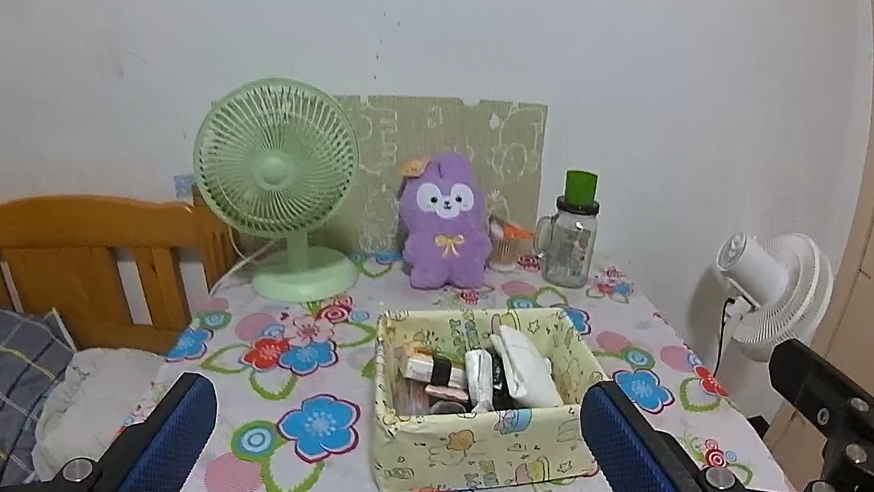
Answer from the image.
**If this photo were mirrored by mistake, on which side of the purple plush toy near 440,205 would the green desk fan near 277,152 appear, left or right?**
Right.

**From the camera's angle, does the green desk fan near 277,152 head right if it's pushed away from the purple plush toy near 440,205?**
No.

